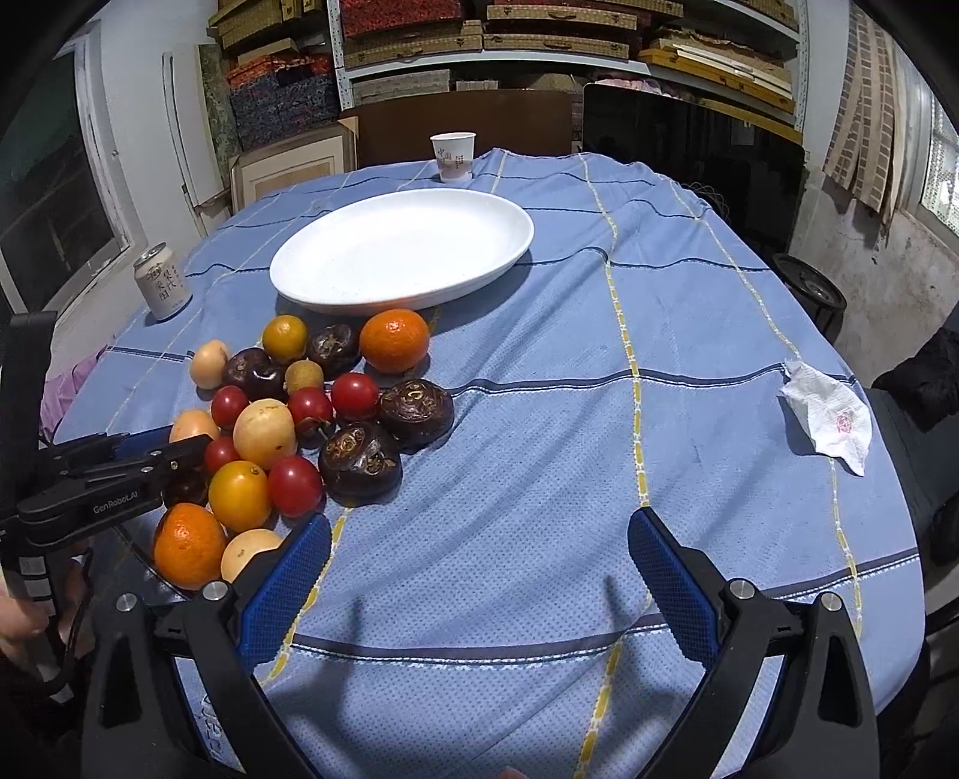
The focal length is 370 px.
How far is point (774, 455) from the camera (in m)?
0.175
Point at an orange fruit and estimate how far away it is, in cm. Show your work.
Position in the image: (394, 339)
Endpoints: (394, 309), (394, 373)
Size in the image = 373 - 309 = 64 px
Physical size ≈ 4.1 cm
Distance from the camera = focal length * physical size / size in the image = 370 * 4.1 / 64 = 23.7 cm
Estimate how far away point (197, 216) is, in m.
1.079
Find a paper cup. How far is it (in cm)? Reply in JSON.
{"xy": [454, 147], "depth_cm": 47.6}
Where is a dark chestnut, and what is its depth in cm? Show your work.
Position in the image: (414, 412)
Endpoints: (387, 428), (449, 394)
Size in the image = sqrt((449 - 387)^2 + (428 - 394)^2) = 71 px
Physical size ≈ 3.9 cm
Distance from the camera = focal length * physical size / size in the image = 370 * 3.9 / 71 = 20.3 cm
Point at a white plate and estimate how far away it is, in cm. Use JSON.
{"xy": [418, 247], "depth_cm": 35.1}
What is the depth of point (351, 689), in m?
0.111
